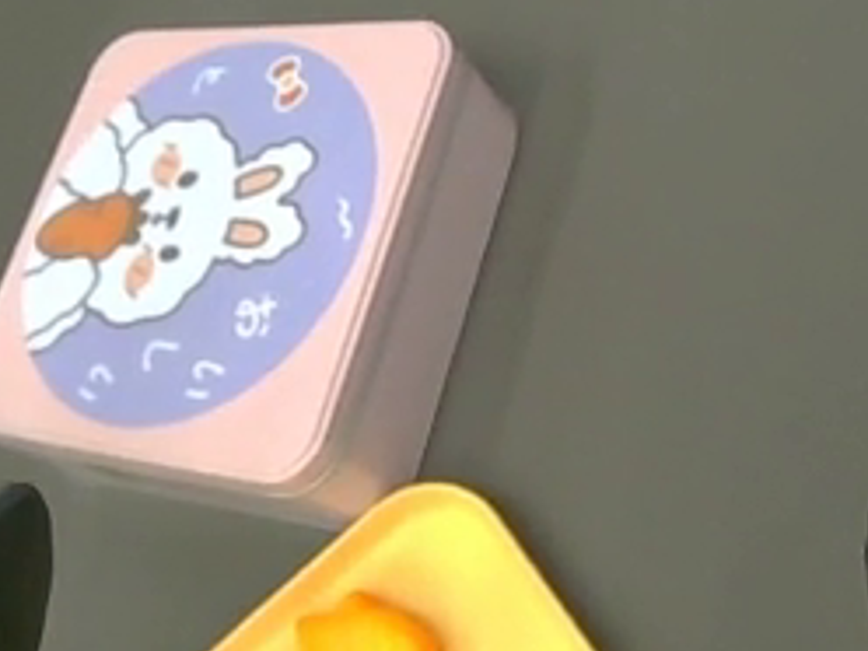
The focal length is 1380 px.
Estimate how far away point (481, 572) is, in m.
0.468
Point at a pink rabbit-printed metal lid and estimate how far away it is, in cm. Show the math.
Pixel: (204, 236)
Edge pixels: (127, 460), (269, 31)
Span in pixels = √((269 - 127)² + (460 - 31)²) = 452 px
True span ≈ 18.0 cm
Depth = focal length · true span / span in pixels = 1380 · 18.0 / 452 = 55.0 cm
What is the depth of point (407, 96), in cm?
49.8
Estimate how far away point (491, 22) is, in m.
0.575
